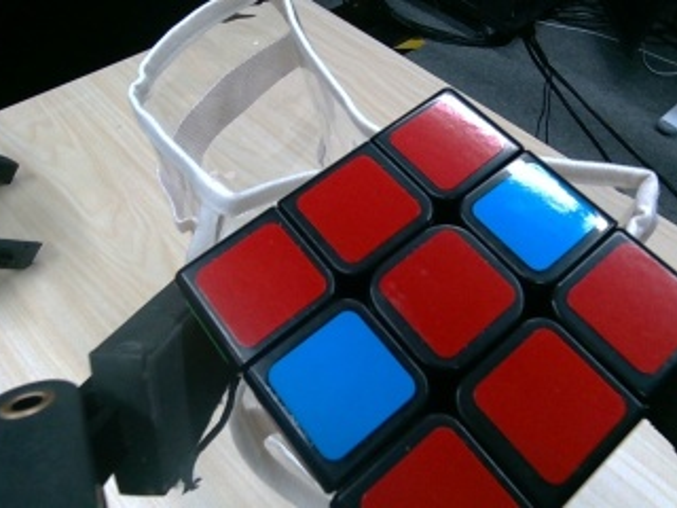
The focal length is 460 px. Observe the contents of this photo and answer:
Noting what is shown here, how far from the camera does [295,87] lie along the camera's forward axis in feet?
1.629

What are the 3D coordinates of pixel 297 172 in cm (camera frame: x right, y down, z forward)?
(-3.7, -7.5, 42.8)

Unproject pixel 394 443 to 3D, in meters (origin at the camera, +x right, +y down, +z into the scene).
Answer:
(0.006, 0.021, 0.050)

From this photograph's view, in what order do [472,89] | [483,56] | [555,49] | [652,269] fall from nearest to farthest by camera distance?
[652,269], [472,89], [483,56], [555,49]

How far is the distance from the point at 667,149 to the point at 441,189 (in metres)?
1.799

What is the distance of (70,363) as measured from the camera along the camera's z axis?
32.9 centimetres

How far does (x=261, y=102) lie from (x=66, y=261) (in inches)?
9.16

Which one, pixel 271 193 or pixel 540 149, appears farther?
pixel 540 149

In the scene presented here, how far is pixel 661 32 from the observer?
1850 mm

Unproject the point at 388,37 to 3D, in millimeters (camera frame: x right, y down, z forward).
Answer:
(180, -776, 1630)

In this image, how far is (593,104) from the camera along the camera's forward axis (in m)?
1.561

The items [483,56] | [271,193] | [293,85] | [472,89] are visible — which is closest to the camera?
[271,193]

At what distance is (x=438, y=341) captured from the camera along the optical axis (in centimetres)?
5.3

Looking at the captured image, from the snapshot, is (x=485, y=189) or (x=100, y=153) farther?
(x=100, y=153)

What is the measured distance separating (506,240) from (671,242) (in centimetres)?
43.8

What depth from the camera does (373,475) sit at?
0.048 m

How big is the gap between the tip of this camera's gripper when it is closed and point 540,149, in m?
0.417

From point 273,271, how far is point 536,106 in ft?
5.391

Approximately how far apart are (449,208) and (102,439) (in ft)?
0.178

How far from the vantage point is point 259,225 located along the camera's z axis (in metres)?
0.064

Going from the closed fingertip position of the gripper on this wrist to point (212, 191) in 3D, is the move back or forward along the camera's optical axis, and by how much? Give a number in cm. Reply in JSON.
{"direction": "forward", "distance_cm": 7.0}

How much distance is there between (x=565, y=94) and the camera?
1568 mm

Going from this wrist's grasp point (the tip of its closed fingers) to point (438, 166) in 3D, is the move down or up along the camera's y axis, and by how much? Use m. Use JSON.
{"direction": "up", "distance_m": 0.019}

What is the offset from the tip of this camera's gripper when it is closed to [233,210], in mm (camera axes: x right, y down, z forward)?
(-60, -23, 73)

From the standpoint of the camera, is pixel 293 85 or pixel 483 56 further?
pixel 483 56

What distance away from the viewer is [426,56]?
1.604 m

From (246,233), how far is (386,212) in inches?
0.75
